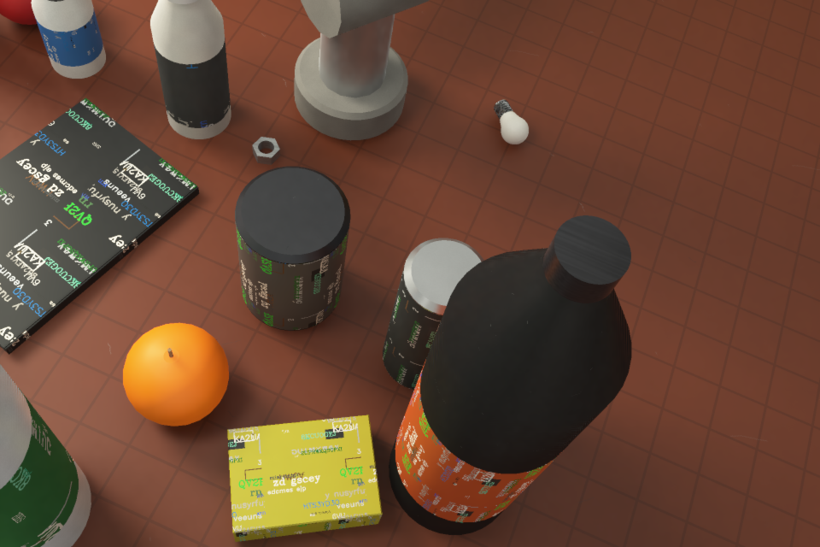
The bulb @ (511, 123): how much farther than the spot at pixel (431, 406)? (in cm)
Relative to the camera, the bulb @ (511, 123) is deeper than the spot at pixel (431, 406) by 28.8 centimetres.
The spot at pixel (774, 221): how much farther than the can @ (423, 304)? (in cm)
Relative to the camera, the spot at pixel (774, 221) is deeper than the can @ (423, 304) by 22.9 centimetres.
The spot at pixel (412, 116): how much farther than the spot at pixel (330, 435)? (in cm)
Relative to the camera, the spot at pixel (412, 116) is deeper than the spot at pixel (330, 435) by 17.2 centimetres.
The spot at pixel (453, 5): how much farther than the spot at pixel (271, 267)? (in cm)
Relative to the camera, the spot at pixel (453, 5) is deeper than the spot at pixel (271, 267) by 26.3 centimetres.
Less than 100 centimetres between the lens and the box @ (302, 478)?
yep
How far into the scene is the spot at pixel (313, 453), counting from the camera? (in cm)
From where the picture was taken, the spot at pixel (313, 453) is about 55.8 centimetres away.
